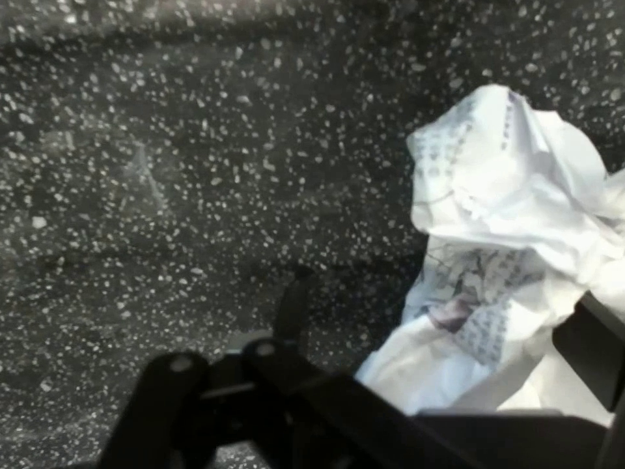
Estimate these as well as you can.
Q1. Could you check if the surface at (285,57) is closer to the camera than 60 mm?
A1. No

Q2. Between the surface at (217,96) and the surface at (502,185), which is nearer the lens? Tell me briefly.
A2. I'd say the surface at (502,185).

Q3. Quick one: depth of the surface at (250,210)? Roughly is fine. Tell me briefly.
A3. 166 mm, roughly.

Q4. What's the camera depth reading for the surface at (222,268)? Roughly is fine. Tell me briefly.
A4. 178 mm, roughly.

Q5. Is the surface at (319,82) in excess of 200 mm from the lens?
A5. No

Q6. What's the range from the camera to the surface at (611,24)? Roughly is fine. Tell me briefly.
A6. 127 mm from the camera.

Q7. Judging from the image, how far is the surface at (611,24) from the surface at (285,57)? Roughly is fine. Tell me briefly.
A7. My estimate is 92 mm.

